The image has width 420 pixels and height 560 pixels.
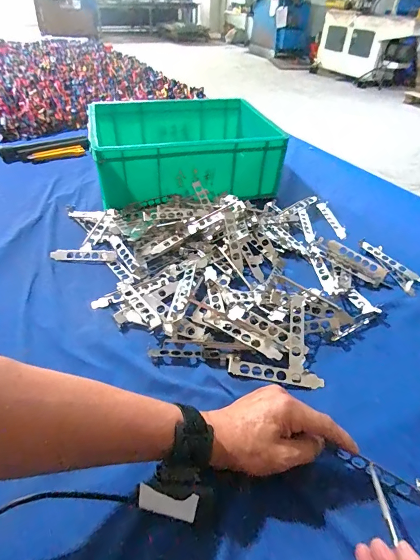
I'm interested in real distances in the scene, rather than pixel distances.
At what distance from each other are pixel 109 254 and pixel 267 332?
312mm

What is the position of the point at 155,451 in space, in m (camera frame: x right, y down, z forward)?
(-0.048, 0.148, 0.308)

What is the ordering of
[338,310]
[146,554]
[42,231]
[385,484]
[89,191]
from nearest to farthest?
[146,554] < [385,484] < [338,310] < [42,231] < [89,191]

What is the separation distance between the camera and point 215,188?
0.756 meters

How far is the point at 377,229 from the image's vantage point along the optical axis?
738 millimetres

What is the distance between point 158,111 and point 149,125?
44mm

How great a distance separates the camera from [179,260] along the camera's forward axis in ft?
1.970

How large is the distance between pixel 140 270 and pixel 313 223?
38.5 centimetres

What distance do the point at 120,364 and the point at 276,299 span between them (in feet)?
0.786

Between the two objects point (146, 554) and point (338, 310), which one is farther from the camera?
point (338, 310)

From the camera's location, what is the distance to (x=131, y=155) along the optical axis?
64.7 cm

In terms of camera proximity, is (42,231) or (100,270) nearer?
(100,270)

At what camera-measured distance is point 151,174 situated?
0.696 m

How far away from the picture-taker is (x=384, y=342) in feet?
1.639

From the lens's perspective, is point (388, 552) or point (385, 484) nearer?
point (388, 552)

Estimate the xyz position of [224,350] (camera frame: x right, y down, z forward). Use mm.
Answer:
(20, 92, 464)

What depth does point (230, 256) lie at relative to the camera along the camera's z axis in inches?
23.95

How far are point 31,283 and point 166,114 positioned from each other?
586mm

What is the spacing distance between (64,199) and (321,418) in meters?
0.695

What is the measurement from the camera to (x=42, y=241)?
0.635 meters

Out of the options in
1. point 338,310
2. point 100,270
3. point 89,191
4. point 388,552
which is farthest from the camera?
point 89,191

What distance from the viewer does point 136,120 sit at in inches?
34.54

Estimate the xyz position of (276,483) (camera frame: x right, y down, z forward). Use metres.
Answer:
(0.066, 0.198, 0.349)
